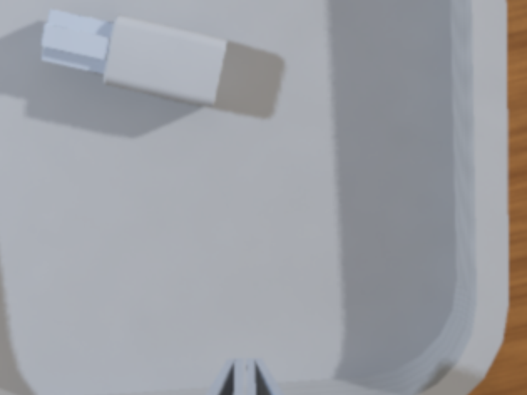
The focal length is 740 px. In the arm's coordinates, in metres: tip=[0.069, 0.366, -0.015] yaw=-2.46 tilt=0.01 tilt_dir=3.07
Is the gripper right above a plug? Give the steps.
Plug: at (138, 54)
Spot straight below the gripper: (243, 292)
Offset right in the image ≈ -0.023 m
Offset up in the image ≈ 0.060 m
Image right, in the arm's axes = (cos(yaw), sin(yaw)) = (cos(-2.46), sin(-2.46)) = (-0.777, -0.630)
Image up, in the arm's axes = (-sin(yaw), cos(yaw)) = (0.630, -0.777)
Move = offset right × image right + offset up × image up = -0.023 × (-0.777, -0.630) + 0.060 × (0.630, -0.777) = (0.056, -0.032) m
Target = tip + move = (0.069, 0.366) + (0.056, -0.032) = (0.125, 0.334) m
Length of the move = √(0.056² + (-0.032)²) = 0.064 m
Lined up (within 0.02 m)? 0.064 ≥ 0.02, so no
